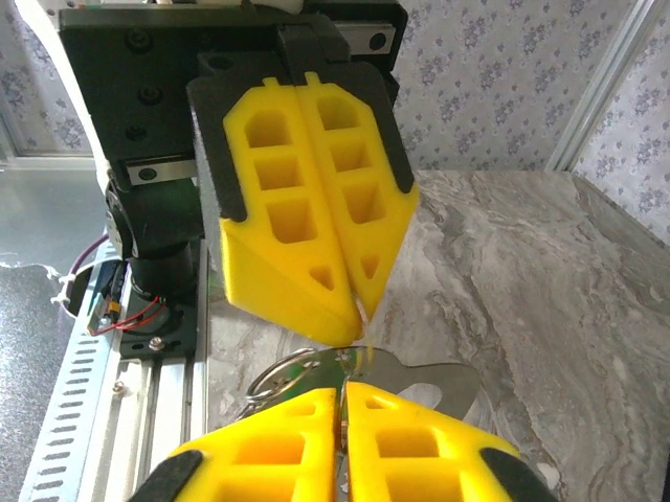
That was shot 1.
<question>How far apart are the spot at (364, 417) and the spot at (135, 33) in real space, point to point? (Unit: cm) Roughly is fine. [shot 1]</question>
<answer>10 cm</answer>
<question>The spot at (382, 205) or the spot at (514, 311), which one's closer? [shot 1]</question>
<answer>the spot at (382, 205)</answer>
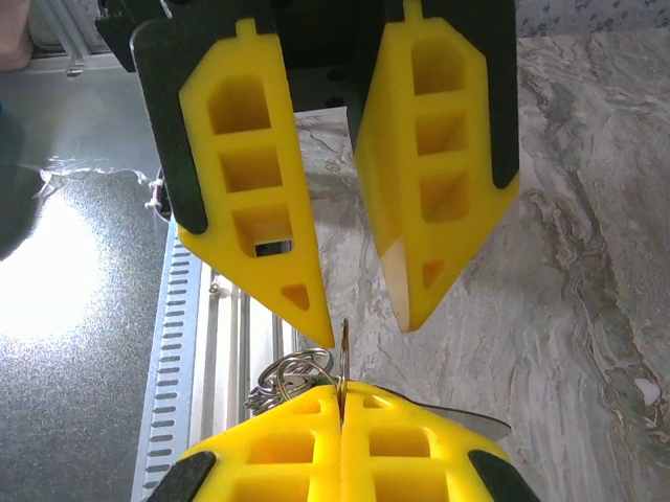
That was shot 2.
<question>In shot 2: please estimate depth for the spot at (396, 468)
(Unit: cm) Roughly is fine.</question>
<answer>6 cm</answer>
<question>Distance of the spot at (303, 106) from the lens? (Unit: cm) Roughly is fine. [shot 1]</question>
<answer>10 cm</answer>
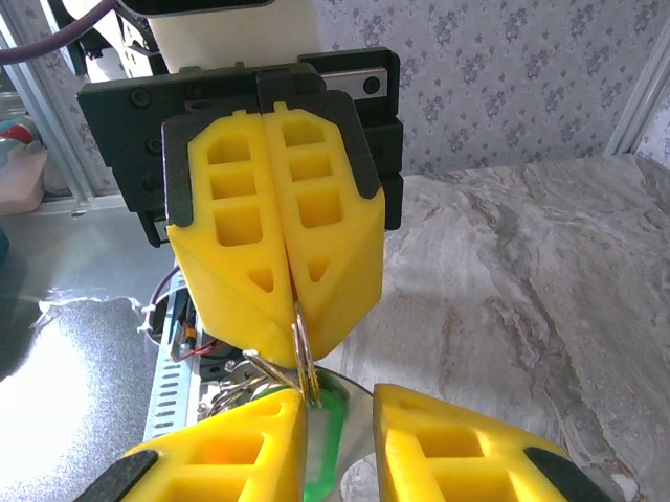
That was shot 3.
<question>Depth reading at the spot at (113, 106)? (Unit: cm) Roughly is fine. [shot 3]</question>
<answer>12 cm</answer>
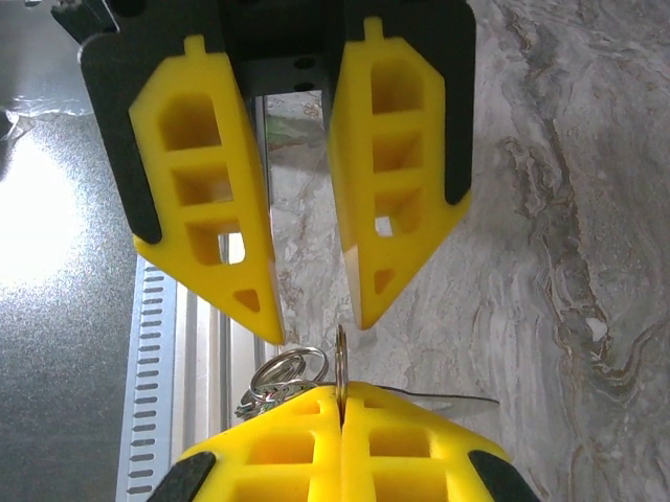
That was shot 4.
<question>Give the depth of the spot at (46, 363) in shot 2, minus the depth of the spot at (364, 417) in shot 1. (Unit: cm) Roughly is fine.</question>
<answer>29 cm</answer>
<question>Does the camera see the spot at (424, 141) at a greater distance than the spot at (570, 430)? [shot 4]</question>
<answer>nope</answer>
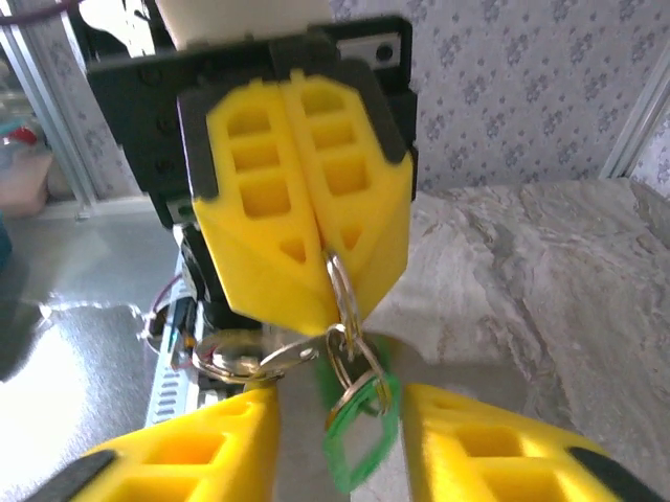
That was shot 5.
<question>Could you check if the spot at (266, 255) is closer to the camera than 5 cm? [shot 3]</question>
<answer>nope</answer>
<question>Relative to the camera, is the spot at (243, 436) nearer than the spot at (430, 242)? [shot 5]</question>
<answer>yep</answer>
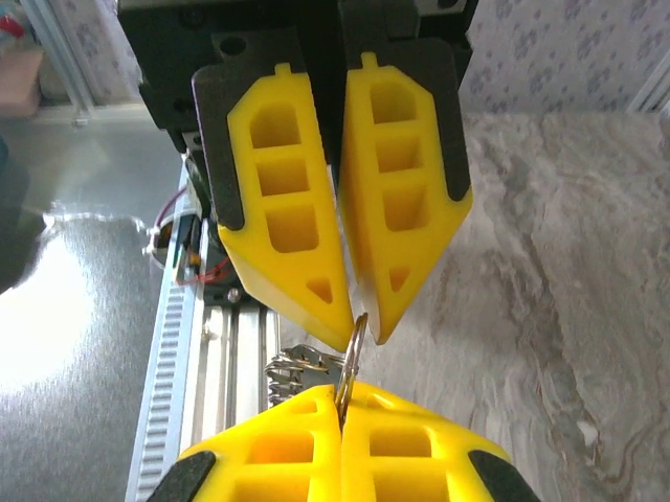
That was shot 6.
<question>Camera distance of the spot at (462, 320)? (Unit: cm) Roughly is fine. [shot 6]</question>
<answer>46 cm</answer>
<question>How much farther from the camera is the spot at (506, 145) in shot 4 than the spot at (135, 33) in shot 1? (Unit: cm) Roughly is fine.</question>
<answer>36 cm</answer>
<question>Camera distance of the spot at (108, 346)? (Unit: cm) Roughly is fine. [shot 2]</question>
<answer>37 cm</answer>
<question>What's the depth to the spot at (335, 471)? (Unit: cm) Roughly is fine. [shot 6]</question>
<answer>6 cm</answer>
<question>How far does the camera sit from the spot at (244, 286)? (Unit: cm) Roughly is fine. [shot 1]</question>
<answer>10 cm</answer>
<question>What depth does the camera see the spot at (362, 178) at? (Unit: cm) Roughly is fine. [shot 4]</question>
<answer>8 cm</answer>
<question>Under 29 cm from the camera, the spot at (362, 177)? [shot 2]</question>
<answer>yep</answer>
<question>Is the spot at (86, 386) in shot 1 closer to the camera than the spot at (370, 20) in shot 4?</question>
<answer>nope</answer>
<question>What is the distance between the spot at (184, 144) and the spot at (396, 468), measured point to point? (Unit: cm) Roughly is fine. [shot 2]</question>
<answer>7 cm</answer>
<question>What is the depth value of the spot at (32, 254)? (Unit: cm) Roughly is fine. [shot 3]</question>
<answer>58 cm</answer>
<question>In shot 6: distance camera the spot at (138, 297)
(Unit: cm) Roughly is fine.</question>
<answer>45 cm</answer>
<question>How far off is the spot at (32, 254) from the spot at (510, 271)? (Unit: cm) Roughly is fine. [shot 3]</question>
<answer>67 cm</answer>
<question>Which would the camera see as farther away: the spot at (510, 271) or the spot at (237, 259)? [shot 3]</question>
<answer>the spot at (510, 271)</answer>
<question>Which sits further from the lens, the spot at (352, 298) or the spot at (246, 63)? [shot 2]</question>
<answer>the spot at (352, 298)</answer>
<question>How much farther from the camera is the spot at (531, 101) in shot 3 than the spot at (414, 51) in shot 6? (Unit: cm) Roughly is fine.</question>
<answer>64 cm</answer>
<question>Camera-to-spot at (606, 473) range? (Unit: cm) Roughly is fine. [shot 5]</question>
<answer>6 cm</answer>
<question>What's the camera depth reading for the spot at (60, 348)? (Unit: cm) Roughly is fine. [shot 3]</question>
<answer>46 cm</answer>
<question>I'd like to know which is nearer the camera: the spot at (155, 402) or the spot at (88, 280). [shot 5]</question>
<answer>the spot at (155, 402)</answer>
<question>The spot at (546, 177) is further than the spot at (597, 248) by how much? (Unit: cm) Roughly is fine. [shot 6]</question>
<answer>8 cm</answer>
